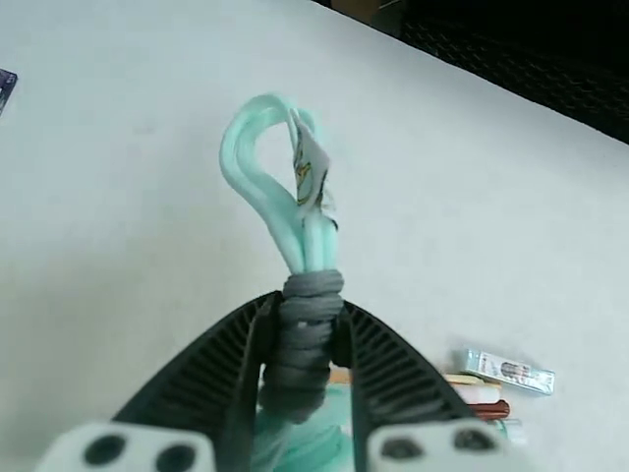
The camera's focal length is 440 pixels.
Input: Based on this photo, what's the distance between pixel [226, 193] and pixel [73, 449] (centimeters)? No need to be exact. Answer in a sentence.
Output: From pixel [226, 193] to pixel [73, 449] it is 30 centimetres.
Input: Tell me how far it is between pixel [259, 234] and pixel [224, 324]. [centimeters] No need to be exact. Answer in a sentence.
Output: A straight line from pixel [259, 234] to pixel [224, 324] would be 23 centimetres long.
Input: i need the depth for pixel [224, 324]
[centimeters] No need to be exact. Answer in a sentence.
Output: Looking through the camera, pixel [224, 324] is about 12 centimetres away.
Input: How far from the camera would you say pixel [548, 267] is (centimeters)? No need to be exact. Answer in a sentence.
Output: The range from the camera to pixel [548, 267] is 34 centimetres.
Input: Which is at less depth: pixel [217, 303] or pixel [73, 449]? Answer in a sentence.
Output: Of pixel [217, 303] and pixel [73, 449], the camera is closer to pixel [73, 449].
